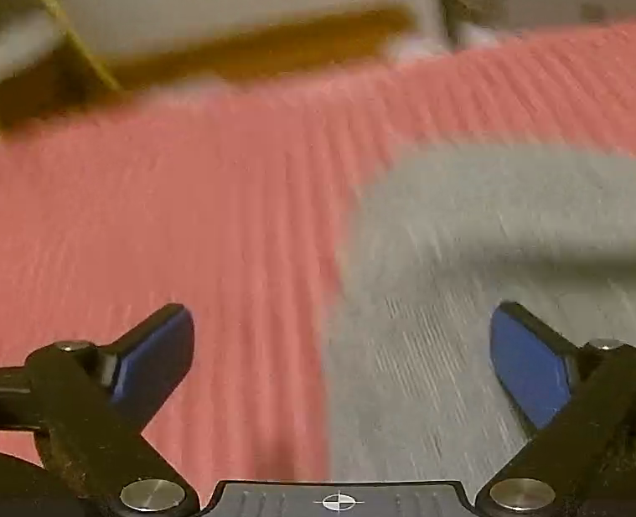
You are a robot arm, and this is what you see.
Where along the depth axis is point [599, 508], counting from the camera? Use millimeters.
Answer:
approximately 61 mm
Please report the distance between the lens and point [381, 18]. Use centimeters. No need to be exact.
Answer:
approximately 160 cm
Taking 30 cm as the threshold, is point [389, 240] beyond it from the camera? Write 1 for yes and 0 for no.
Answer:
0
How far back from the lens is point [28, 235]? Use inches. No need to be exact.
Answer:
approximately 14 in
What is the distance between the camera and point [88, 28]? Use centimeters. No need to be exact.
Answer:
approximately 166 cm
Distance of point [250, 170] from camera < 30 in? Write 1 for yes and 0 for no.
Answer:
1
